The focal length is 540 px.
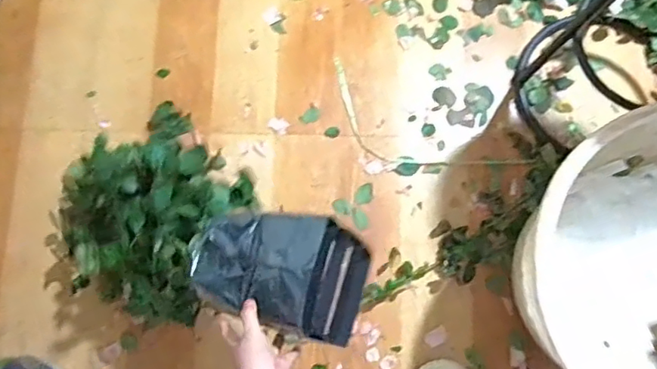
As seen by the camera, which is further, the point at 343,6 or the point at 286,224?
the point at 343,6

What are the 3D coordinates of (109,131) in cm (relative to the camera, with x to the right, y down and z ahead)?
(-49.9, -12.0, 121.0)

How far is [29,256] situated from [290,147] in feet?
2.051

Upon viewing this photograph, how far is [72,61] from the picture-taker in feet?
4.234

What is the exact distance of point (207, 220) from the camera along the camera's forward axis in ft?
2.873

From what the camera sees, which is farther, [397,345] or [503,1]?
[503,1]

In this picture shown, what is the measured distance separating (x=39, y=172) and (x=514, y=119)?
1.111m

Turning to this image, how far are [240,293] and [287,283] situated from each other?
88 mm

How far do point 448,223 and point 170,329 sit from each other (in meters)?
0.661

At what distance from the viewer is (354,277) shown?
32.35 inches

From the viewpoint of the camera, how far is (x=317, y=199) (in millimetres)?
1250

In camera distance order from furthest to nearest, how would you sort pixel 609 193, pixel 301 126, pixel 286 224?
pixel 301 126, pixel 609 193, pixel 286 224

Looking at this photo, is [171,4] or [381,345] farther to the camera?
[171,4]

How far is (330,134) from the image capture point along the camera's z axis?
1.282m

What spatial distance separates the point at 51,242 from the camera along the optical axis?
1186mm

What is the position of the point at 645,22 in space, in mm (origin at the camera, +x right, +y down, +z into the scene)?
(762, -391, 1313)

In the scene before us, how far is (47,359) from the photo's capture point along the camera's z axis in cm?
113.8

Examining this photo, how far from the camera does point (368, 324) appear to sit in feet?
3.894

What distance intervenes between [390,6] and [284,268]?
0.872 m

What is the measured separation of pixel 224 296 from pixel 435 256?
583 millimetres

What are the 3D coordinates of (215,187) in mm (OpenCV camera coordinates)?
(-206, 6, 969)

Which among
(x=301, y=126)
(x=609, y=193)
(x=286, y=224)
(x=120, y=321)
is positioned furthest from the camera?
(x=301, y=126)

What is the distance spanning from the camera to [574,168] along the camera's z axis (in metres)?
0.883
